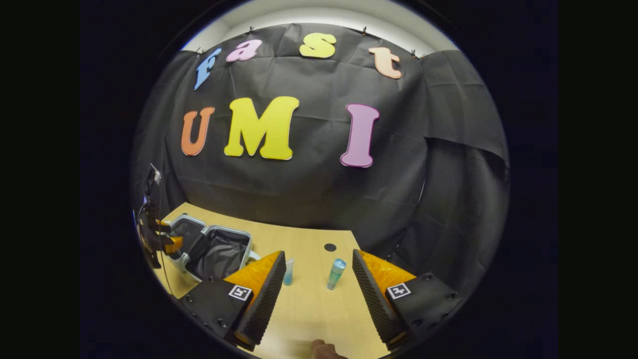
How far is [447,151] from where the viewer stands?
0.65m

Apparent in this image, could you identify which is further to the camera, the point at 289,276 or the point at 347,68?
the point at 347,68

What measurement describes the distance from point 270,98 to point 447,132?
93.7 cm

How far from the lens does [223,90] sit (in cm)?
58.4

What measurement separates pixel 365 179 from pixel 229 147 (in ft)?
2.27

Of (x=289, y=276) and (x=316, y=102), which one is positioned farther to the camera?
(x=316, y=102)

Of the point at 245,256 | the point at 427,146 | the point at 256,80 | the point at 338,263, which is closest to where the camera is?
the point at 338,263

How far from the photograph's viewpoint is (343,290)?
408mm

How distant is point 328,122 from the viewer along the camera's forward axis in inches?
25.42

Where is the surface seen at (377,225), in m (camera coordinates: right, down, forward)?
(0.322, 0.275, 0.827)

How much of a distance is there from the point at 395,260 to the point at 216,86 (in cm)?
170.4

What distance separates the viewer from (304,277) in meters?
0.46

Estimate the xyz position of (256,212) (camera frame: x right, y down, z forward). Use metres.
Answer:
(-0.340, 0.178, 0.759)

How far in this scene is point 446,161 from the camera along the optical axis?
0.66m

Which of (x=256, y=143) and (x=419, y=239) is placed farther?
(x=419, y=239)

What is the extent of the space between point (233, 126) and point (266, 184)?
0.37m

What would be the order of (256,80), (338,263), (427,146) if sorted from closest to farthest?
(338,263), (256,80), (427,146)

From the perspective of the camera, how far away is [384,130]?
0.68m

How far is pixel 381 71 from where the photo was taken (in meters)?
0.59

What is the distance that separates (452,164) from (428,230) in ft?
1.49

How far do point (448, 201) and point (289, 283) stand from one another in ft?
2.85

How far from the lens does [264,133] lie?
2.140ft

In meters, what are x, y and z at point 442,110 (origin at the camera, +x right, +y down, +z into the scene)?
(0.700, -0.474, 0.605)
